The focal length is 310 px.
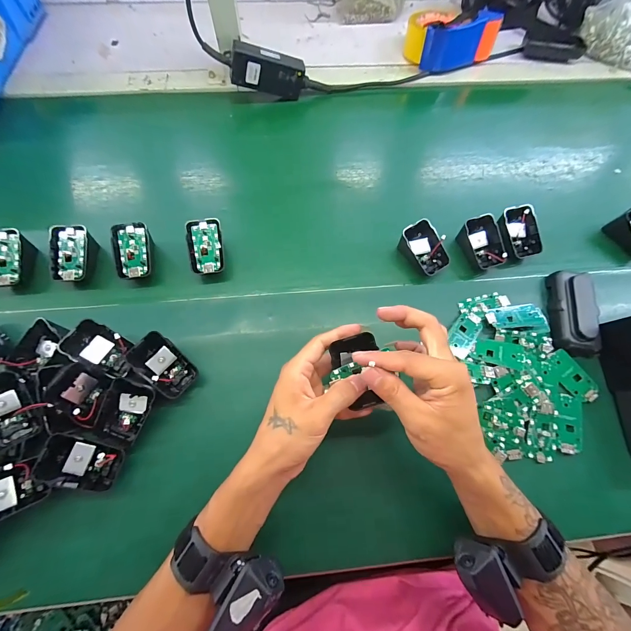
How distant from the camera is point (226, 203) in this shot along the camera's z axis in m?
0.507

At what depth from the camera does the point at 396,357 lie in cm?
25.2

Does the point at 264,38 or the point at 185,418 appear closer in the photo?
the point at 185,418

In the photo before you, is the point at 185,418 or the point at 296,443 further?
the point at 185,418

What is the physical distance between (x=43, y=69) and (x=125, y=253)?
45.9 cm

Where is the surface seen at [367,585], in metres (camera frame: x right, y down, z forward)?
(0.062, 0.324, 0.369)

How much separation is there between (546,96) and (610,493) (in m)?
0.798

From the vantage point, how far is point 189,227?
39.1 centimetres

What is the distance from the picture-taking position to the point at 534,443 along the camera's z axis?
34.1cm

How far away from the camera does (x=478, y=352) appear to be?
1.204 ft

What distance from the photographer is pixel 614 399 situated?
0.359m

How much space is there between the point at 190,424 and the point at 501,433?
1.127 feet

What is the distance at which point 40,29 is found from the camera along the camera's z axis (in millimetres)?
598

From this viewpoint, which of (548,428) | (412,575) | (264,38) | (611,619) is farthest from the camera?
(264,38)

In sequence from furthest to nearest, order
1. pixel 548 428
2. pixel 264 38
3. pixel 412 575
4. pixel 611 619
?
pixel 264 38, pixel 412 575, pixel 548 428, pixel 611 619

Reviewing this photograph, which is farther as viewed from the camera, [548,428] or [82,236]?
[82,236]

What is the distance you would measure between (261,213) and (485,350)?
404 mm

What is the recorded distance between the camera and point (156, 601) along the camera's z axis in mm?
232

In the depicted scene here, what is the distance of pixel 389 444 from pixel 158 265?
1.224 ft

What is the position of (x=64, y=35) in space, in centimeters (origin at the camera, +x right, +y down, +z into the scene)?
(-48.5, -54.0, 59.4)

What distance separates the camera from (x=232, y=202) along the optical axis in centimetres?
51.1

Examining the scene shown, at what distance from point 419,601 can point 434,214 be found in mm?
517

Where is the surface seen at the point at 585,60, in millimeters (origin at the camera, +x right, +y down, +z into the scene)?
(525, -497, 598)
